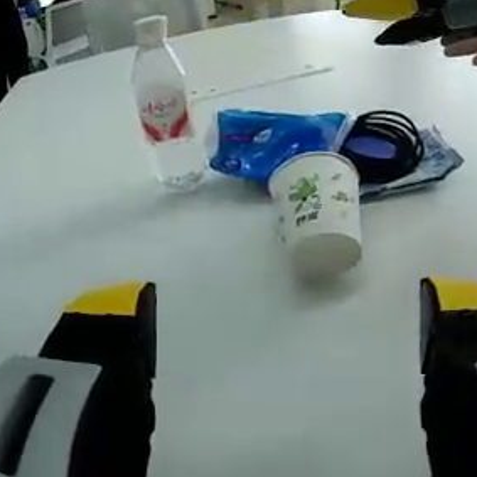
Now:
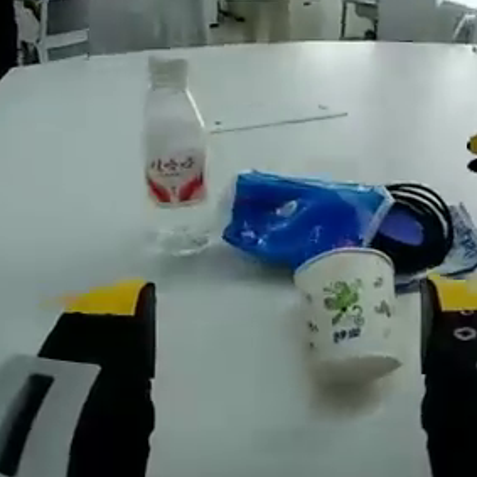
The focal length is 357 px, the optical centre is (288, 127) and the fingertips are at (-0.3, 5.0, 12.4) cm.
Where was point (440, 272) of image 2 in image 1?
[412, 181]
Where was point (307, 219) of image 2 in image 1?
[281, 143]
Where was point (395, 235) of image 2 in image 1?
[366, 152]
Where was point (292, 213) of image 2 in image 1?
[267, 139]
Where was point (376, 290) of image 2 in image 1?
[334, 183]
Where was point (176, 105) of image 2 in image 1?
[157, 59]
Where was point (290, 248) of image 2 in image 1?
[268, 168]
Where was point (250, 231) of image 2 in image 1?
[233, 160]
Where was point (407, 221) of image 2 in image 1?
[378, 142]
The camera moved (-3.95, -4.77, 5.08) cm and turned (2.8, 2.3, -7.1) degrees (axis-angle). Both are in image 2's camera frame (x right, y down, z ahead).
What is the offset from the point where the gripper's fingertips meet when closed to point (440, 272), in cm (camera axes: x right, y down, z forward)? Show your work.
Match in image 1: (412, 181)
Lens distortion: too large to triangulate
Depth by eye ≈ 28.0 cm
Right of the camera ≈ 13.7 cm
Down from the camera ≈ 13.0 cm
Offset = (right, down, depth) − fingertips = (13.7, 13.0, 28.0) − (-0.3, 5.0, 12.4) = (14.0, 8.0, 15.6) cm
Between the fingers? no
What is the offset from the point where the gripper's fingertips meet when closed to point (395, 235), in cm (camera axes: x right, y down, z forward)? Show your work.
Match in image 1: (366, 152)
Lens distortion: too large to triangulate
Depth by eye ≈ 32.7 cm
Right of the camera ≈ 10.5 cm
Down from the camera ≈ 10.5 cm
Offset = (right, down, depth) − fingertips = (10.5, 10.5, 32.7) − (-0.3, 5.0, 12.4) = (10.8, 5.5, 20.3) cm
Between the fingers? no
